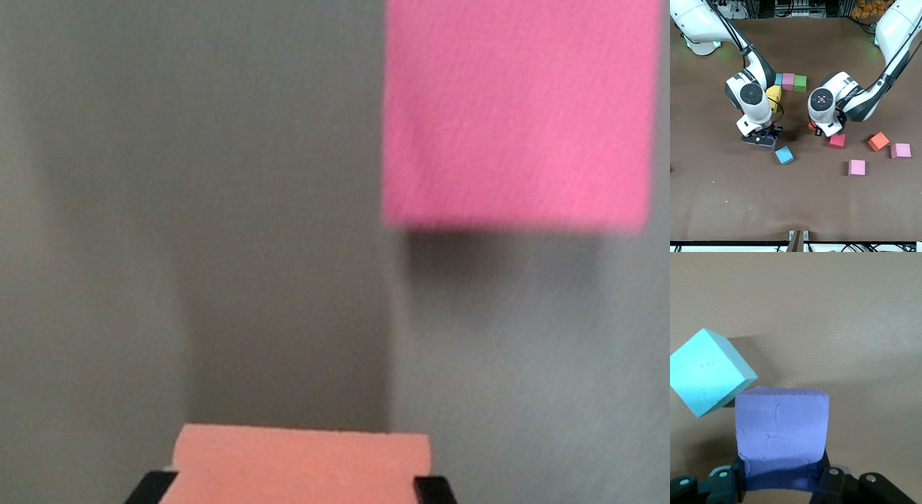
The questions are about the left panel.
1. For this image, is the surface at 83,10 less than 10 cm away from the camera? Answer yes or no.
No
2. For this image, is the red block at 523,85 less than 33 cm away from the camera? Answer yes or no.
Yes
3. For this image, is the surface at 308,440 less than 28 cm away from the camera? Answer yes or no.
Yes
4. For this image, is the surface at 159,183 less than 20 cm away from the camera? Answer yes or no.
No
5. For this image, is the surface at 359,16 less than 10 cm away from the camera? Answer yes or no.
No
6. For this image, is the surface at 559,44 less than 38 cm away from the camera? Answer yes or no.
Yes
